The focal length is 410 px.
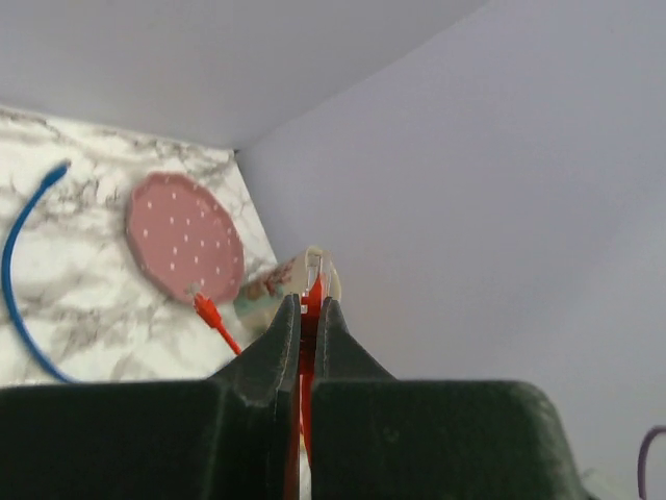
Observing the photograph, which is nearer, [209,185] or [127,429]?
[127,429]

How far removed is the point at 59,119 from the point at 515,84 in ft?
2.002

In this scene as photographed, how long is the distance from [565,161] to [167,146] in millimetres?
586

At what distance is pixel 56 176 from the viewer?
413 millimetres

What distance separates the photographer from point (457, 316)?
2.226 feet

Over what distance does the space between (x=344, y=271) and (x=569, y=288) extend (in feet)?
1.189

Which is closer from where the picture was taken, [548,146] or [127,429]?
[127,429]

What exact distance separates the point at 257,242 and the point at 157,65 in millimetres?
333

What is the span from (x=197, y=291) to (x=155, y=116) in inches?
9.48

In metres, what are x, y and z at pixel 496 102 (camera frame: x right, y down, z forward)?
(0.247, -0.234, 0.621)

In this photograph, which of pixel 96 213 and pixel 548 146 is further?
pixel 548 146

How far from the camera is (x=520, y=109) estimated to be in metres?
0.610

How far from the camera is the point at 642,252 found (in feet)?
1.858

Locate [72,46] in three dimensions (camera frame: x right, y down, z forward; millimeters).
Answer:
(-240, -190, 367)

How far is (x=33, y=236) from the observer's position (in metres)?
0.378

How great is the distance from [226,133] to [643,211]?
0.646 meters

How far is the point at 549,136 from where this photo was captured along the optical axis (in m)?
0.599

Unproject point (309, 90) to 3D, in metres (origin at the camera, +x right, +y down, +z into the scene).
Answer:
(-0.042, -0.266, 0.657)

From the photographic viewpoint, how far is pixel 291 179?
2.540ft

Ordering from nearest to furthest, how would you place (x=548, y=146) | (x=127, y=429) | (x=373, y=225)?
(x=127, y=429) → (x=548, y=146) → (x=373, y=225)

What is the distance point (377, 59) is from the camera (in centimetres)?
64.2

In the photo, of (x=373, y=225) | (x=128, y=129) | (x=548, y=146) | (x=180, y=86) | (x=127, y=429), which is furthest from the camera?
(x=373, y=225)

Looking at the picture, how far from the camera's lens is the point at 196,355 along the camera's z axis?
498mm
